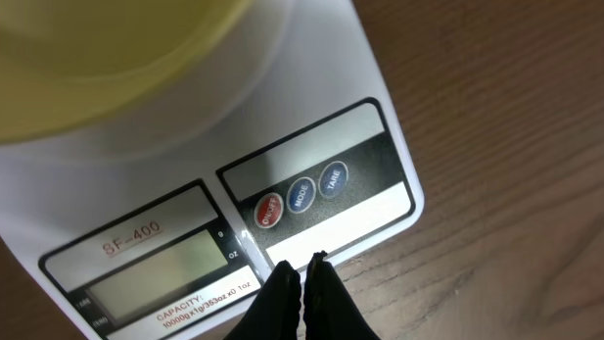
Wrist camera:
Question: Depth comparison between the point at (252, 288) and the point at (385, 284): which is farther? Reply in plain English.
Answer: Looking at the point at (252, 288) and the point at (385, 284), the one further back is the point at (385, 284).

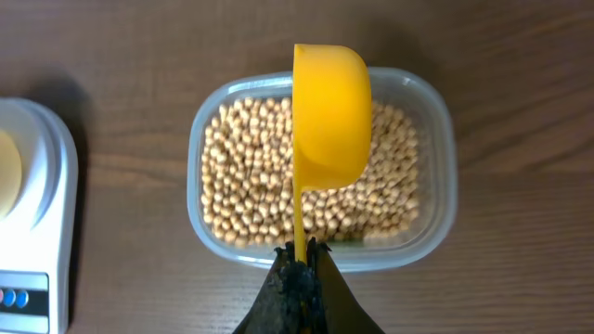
Question: Depth comparison between the point at (66, 252) and the point at (474, 294): which is farther? Reply in plain English.
Answer: Looking at the point at (66, 252) and the point at (474, 294), the one further back is the point at (66, 252).

